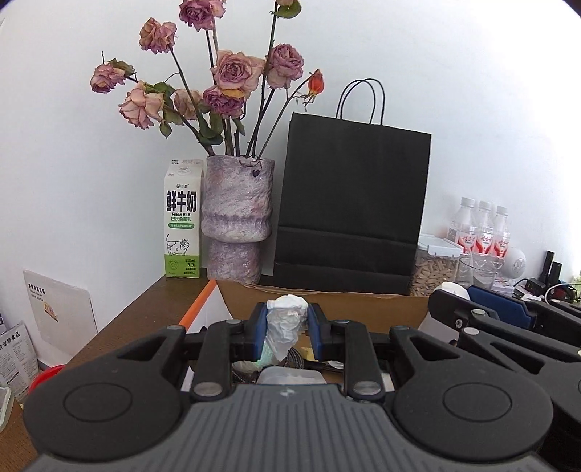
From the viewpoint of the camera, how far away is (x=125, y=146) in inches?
21.16

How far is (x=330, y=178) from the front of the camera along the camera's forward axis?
17.13 inches

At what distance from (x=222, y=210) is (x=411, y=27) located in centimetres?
59.4

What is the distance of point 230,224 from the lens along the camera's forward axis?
1.445 feet

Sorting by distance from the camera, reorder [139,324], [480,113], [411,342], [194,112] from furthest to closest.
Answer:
[480,113] → [194,112] → [139,324] → [411,342]

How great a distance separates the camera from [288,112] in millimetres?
495

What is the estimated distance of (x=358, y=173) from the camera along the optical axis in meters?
0.430

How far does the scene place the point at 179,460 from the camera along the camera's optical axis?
0.112 feet

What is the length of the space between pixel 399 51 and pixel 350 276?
1.634 ft

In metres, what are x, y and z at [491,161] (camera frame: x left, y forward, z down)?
(-0.487, 0.494, -0.196)

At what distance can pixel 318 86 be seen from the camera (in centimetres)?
30.4

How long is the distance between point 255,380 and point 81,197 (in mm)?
687

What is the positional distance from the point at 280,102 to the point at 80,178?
0.561 m

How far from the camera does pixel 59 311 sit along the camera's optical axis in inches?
26.38

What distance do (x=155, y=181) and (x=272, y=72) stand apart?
1.222ft

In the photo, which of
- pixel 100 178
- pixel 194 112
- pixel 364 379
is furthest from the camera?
pixel 100 178

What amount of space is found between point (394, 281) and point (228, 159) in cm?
35.3

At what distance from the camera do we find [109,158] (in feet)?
1.789

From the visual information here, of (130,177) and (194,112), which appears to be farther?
(130,177)

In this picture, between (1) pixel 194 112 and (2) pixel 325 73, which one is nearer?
(1) pixel 194 112

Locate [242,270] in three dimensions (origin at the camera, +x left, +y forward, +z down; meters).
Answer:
(0.082, 0.480, 0.048)

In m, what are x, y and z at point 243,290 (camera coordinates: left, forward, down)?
(0.059, 0.353, 0.062)

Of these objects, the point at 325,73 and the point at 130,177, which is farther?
the point at 130,177
